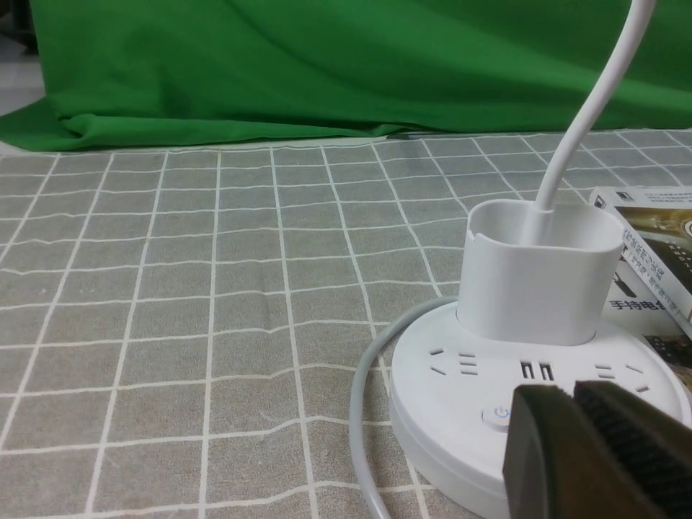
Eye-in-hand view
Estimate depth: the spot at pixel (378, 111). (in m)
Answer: 0.628m.
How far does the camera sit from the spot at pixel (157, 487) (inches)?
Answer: 11.4in.
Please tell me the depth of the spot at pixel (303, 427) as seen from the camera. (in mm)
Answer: 320mm.
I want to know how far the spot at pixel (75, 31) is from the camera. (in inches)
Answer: 22.6in.
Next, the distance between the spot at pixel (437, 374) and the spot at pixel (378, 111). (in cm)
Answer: 36.7cm.
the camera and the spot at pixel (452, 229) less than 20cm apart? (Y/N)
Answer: N.
